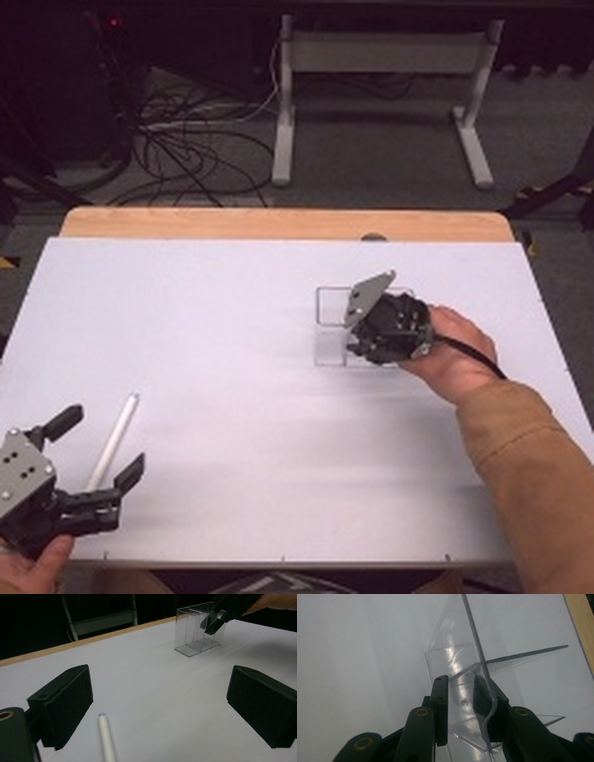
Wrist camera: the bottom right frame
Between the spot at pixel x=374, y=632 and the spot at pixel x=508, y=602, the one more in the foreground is the spot at pixel x=374, y=632.
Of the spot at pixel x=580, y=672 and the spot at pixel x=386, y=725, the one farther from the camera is the spot at pixel x=580, y=672.
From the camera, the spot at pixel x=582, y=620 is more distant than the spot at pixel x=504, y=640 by 8cm.
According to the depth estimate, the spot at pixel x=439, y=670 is 16cm from the camera.
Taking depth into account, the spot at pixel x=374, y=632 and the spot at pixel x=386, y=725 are 9cm apart.
